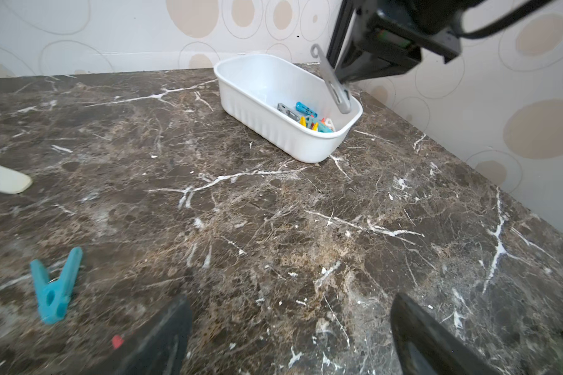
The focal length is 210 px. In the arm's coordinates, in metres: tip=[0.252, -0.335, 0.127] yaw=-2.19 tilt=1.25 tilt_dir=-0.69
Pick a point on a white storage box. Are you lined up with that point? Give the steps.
White storage box: at (262, 81)
Spot straight below the gripper: (259, 352)
Offset right in the image ~ -0.040 m
Offset up in the image ~ 0.436 m
Image right, in the arm's axes = (cos(yaw), sin(yaw)) = (cos(-2.19), sin(-2.19)) = (-0.580, -0.814)
Image up, in the arm's axes = (-sin(yaw), cos(yaw)) = (0.814, -0.580)
Move = offset right * image right + offset up * image up = -0.040 * (-0.580, -0.814) + 0.436 * (0.814, -0.580) = (0.378, -0.220) m
Target = tip + move = (0.252, -0.335) + (0.378, -0.220) = (0.630, -0.555) m
Length of the move = sqrt(0.378**2 + (-0.220)**2) = 0.437 m
Lined up (within 0.02 m)? 0.437 >= 0.02, so no
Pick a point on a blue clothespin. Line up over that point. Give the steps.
Blue clothespin: at (53, 293)
Spot straight below the gripper: (259, 352)
Offset right in the image ~ -0.169 m
Offset up in the image ~ 0.030 m
Image right, in the arm's axes = (cos(yaw), sin(yaw)) = (cos(-2.19), sin(-2.19)) = (-0.580, -0.814)
Image up, in the arm's axes = (-sin(yaw), cos(yaw)) = (0.814, -0.580)
Move = offset right * image right + offset up * image up = -0.169 * (-0.580, -0.814) + 0.030 * (0.814, -0.580) = (0.122, 0.120) m
Target = tip + move = (0.252, -0.335) + (0.122, 0.120) = (0.374, -0.215) m
Length of the move = sqrt(0.122**2 + 0.120**2) = 0.171 m
Lined up to begin with (within 0.02 m)? 0.171 >= 0.02, so no
